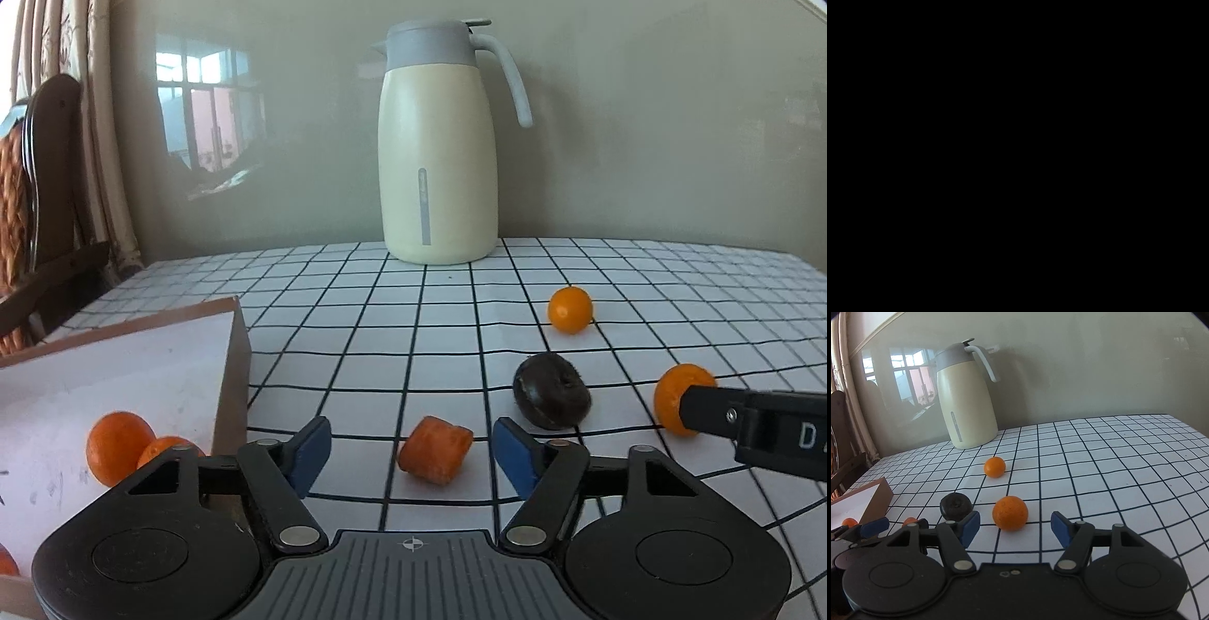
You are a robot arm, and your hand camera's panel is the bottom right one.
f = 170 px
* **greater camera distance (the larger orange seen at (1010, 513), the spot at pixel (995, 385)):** The spot at pixel (995, 385)
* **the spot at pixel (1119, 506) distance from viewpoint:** 184 mm
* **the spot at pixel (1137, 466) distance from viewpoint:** 238 mm
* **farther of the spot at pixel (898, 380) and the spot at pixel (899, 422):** The spot at pixel (899, 422)
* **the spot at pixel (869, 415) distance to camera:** 556 mm
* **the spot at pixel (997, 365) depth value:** 447 mm
